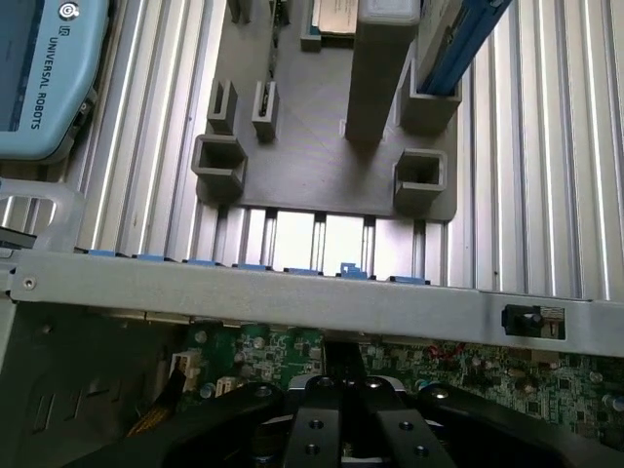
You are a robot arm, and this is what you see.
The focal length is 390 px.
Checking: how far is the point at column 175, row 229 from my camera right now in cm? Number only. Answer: 30.7
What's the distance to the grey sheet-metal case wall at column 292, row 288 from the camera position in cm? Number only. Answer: 12.4
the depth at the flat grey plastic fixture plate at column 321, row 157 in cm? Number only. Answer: 31.1
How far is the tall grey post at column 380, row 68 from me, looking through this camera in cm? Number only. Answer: 21.5
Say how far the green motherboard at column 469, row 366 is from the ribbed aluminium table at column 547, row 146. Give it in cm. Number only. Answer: 19.4
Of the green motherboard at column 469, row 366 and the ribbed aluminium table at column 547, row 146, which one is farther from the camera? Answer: ribbed aluminium table
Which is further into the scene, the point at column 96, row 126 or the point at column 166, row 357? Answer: point at column 96, row 126
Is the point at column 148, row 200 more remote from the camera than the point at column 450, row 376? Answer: Yes.
